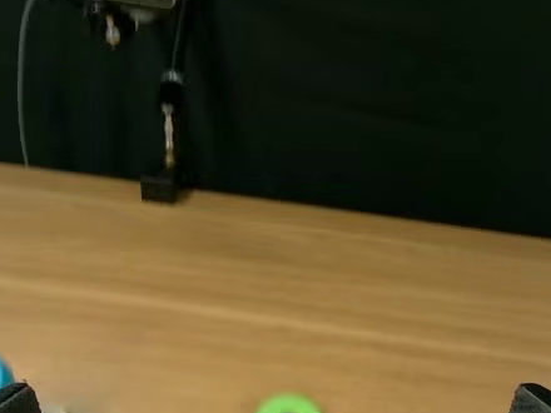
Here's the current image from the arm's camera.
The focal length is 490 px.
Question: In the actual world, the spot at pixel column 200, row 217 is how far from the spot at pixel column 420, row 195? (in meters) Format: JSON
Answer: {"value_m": 0.347}

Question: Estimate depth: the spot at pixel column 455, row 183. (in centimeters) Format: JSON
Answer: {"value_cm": 73.5}

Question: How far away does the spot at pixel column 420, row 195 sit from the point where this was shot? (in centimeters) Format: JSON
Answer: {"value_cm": 75.4}

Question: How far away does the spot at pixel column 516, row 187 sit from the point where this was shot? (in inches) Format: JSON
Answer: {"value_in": 28.4}

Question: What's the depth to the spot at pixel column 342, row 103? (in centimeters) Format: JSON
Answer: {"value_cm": 71.0}

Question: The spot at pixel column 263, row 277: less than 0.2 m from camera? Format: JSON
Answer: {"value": false}

